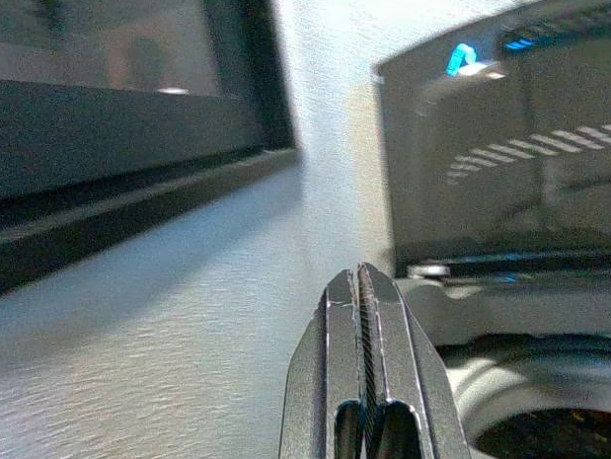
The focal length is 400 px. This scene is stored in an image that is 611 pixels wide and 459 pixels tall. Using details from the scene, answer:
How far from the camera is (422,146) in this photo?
0.51 meters

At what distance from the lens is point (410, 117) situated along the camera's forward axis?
0.51m

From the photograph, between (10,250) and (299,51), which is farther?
(299,51)

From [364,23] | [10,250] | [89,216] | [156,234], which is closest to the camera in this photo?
[10,250]

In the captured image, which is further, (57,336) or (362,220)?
(362,220)

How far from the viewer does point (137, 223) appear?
0.996 feet

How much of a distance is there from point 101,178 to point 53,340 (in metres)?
0.14

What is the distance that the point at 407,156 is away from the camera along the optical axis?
51.8 centimetres

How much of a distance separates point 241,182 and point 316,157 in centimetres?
25.2

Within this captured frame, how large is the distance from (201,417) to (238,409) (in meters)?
0.07

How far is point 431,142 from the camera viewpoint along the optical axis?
20.06 inches

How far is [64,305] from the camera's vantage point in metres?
0.24

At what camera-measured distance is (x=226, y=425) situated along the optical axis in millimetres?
394

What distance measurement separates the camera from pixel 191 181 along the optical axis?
1.264 feet

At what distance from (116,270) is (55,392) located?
8.2 cm

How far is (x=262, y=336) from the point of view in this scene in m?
0.50

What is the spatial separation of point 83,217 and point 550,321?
522 mm

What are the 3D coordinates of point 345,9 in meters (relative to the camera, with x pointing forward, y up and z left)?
(0.643, 0.353, -0.065)

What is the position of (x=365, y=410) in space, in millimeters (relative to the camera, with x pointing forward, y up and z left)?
(72, -32, -11)

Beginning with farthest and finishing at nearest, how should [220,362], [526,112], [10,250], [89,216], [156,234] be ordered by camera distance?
[526,112]
[220,362]
[156,234]
[89,216]
[10,250]

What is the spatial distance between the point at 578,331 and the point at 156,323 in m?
0.49

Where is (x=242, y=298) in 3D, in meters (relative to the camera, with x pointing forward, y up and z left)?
(0.457, -0.078, 0.071)

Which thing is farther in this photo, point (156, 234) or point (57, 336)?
point (156, 234)
